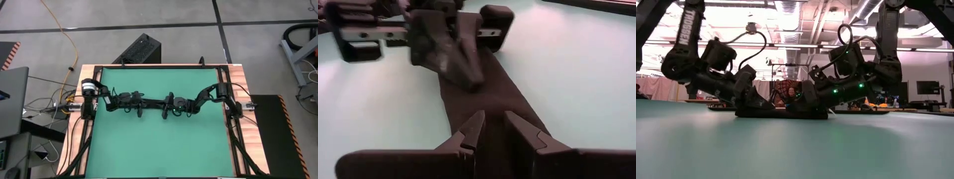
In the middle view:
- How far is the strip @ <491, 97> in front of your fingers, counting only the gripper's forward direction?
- 3.5 centimetres
